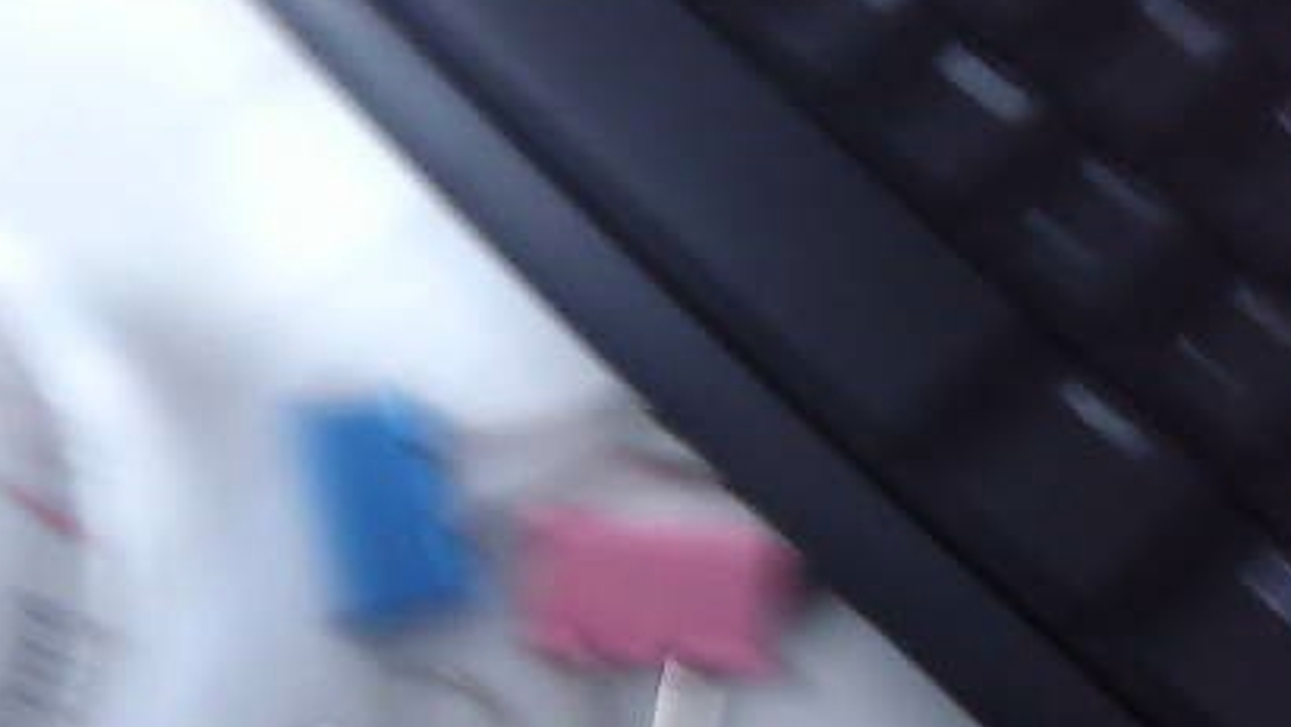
If the blue clip at 388,514 and the pink clip at 659,590 are sorted by x with reverse=True, which ends up last, the blue clip at 388,514 or the pink clip at 659,590?
a. the pink clip
b. the blue clip
-> b
If the pink clip at 659,590 drifted to the right in the image and the blue clip at 388,514 didn't move, would the two get closer horizontally?
a. yes
b. no
-> b
